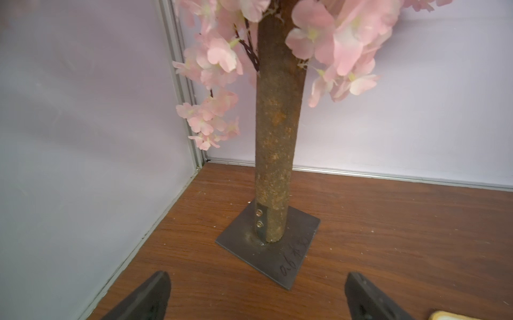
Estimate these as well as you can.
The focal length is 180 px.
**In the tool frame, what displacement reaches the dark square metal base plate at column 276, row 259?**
Right 32 millimeters / down 150 millimeters / forward 123 millimeters

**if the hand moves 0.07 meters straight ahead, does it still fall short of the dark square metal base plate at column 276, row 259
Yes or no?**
Yes

